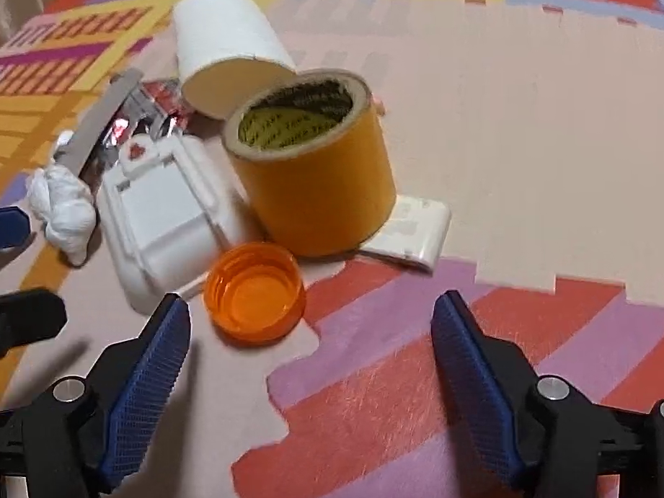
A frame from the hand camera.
Prompt: 0.06 meters wide hole, the orange plastic bottle cap at <255, 292> pass or not
Response: yes

